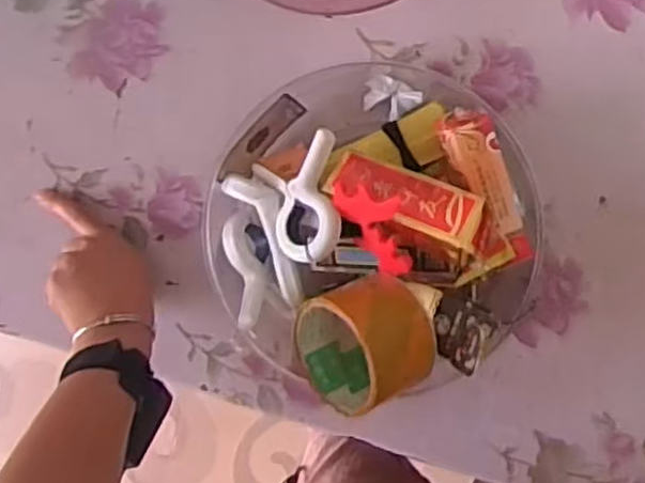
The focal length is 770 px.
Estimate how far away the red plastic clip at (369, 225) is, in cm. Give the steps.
Edge pixels: (339, 182), (398, 276)
Actual span ≈ 7.9 cm
Span in the image = √((398 - 339)² + (276 - 182)²) = 111 px
Depth = focal length × actual span / span in the image = 770 × 7.9 / 111 = 54.8 cm
